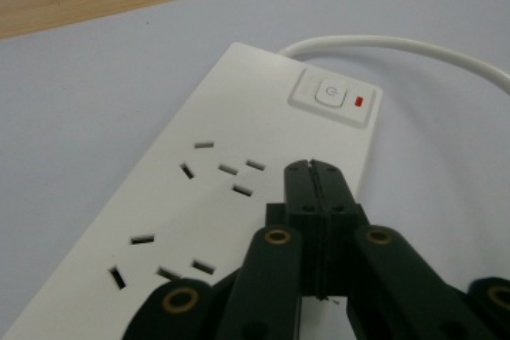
With y pointing up, when moving the mouse from the white power strip to the rocker switch, is the vertical offset positive or negative?

positive

Suppose the photo is turned upside down. Does the white power strip end up nearer the top than the rocker switch?

yes

To help someone find the white power strip, should I tell them to look left of the rocker switch in the image?

yes

Drawing a vertical line through the white power strip, how many of the rocker switch and the white power strip lie strictly to its right in the picture: one or none?

one

